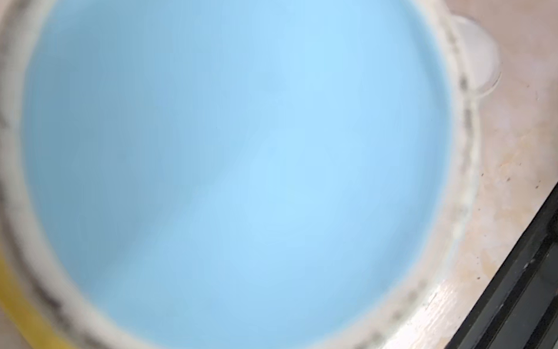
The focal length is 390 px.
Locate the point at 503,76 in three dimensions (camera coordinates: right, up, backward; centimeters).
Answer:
(22.7, 9.3, -41.6)

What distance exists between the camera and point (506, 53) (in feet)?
1.397

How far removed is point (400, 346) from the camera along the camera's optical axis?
12.51 inches

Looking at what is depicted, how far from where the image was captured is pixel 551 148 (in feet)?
1.309

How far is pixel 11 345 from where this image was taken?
26.9 cm

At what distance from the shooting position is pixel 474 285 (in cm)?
34.4

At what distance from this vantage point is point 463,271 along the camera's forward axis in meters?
0.346

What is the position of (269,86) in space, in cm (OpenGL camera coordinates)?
(-0.1, 1.0, -4.9)

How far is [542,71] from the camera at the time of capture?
1.401ft

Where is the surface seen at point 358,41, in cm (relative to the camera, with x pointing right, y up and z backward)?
(1.0, 1.6, -5.0)

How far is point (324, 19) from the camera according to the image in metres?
0.049

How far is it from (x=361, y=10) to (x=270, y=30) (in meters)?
0.012

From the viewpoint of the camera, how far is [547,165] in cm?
39.3
